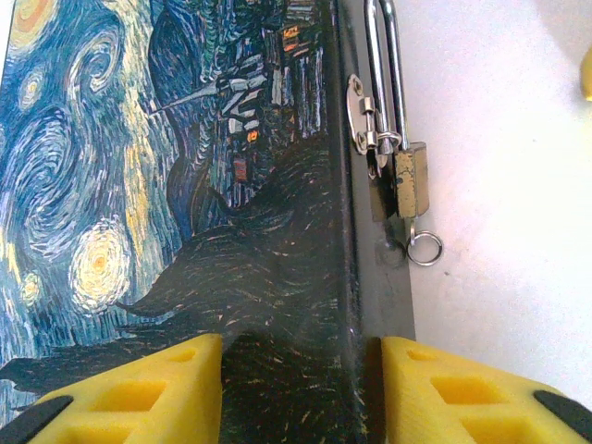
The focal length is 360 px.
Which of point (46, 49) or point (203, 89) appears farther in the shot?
point (46, 49)

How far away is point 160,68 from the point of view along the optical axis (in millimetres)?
122

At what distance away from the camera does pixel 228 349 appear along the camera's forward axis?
0.091 meters

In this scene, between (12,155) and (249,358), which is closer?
(249,358)

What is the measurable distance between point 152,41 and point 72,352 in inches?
4.34

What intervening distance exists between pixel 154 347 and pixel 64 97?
112 mm

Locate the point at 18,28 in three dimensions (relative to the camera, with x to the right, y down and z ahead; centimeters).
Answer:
(-13.9, -9.6, 18.0)

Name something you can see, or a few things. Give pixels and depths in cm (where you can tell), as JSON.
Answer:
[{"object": "hasp", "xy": [363, 119], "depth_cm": 9.4}, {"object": "brass padlock", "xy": [410, 180], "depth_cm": 12.1}, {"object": "small silver ring", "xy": [425, 248]}]

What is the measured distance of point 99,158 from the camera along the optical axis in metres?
0.129

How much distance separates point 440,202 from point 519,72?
0.208ft

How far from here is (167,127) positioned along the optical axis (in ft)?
0.378

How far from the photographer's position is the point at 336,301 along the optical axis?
8.0 cm

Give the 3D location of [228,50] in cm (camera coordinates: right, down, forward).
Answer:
(-2.0, -5.1, 10.8)

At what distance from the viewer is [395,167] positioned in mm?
123

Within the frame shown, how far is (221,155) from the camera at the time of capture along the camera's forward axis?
0.102m

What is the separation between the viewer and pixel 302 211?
8.8cm

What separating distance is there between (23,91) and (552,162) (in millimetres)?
232

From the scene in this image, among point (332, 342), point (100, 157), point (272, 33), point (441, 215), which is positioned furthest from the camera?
point (441, 215)
